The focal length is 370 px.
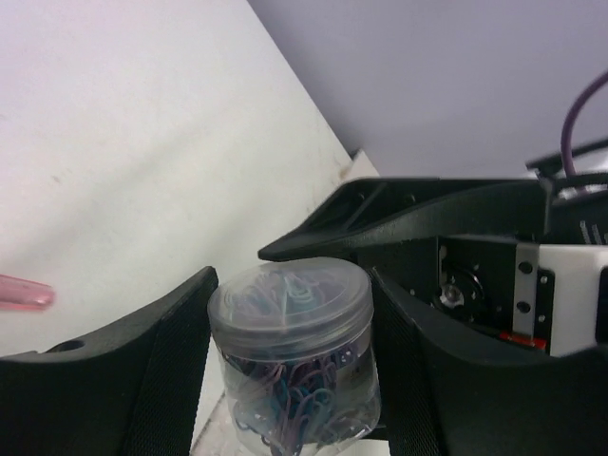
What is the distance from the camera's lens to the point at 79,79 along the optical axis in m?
0.373

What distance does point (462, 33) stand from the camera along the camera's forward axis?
1.884 ft

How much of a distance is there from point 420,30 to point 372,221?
538mm

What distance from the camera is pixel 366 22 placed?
616 mm

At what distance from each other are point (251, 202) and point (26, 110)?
0.845 ft

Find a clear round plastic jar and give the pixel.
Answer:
(290, 356)

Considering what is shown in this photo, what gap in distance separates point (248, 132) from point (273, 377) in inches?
18.63

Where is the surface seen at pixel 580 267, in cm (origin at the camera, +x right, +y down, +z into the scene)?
(12.4, 1.7, 16.8)

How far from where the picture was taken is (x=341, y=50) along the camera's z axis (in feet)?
2.161

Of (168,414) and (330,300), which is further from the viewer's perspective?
(330,300)

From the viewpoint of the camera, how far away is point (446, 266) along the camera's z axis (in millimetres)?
192

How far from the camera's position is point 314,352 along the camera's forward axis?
0.107 metres

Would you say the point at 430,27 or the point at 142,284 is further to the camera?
the point at 430,27

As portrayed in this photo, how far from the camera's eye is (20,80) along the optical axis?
1.094ft

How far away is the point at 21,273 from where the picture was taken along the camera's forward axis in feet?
0.972

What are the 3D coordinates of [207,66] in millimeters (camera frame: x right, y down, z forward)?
(-142, -229, 512)

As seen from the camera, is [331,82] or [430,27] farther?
[331,82]

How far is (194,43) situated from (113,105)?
17.4 centimetres
